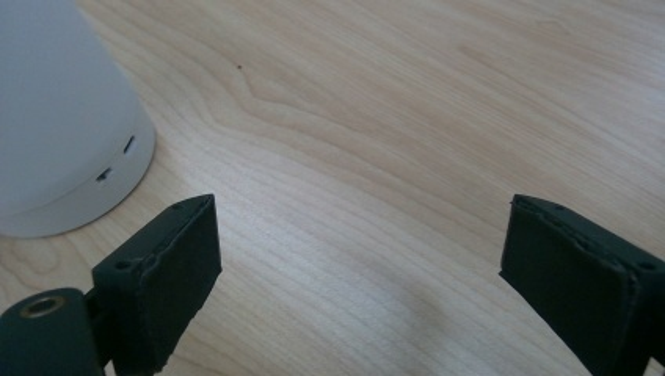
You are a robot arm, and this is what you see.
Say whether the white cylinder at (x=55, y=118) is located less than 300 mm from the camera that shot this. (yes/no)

Yes

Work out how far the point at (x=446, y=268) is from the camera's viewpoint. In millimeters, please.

Depth: 140 mm.

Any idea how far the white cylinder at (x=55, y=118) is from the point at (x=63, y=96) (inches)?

approx 0.3 in

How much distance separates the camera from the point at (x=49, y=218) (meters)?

The depth is 0.133 m.

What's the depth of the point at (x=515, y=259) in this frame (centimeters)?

The depth is 8.8 cm.

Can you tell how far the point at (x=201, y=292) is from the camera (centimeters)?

Depth: 8.2 cm.

